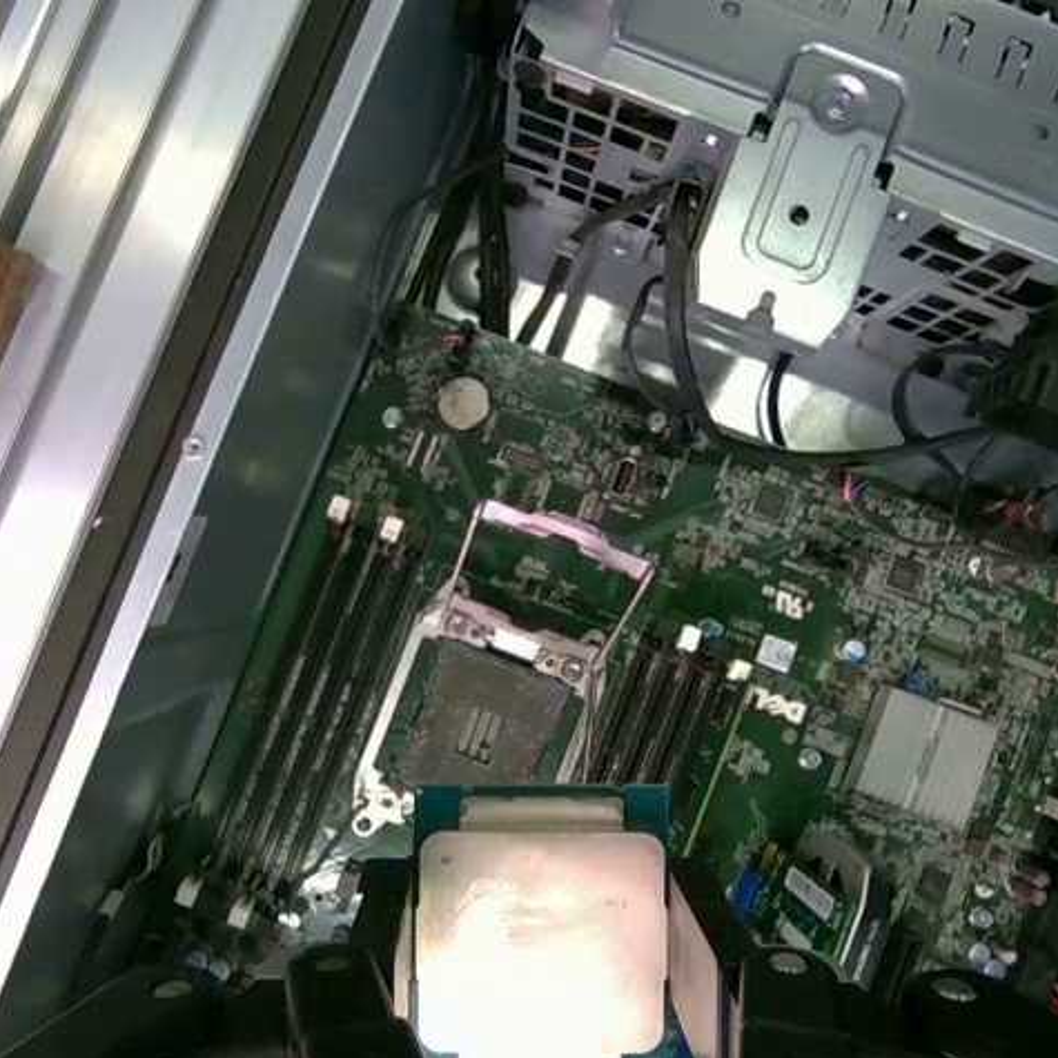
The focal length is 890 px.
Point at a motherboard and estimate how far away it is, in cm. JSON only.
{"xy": [542, 589], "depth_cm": 33.5}
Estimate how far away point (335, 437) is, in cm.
33.7
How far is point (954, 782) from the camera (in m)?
0.326
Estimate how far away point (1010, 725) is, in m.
0.335
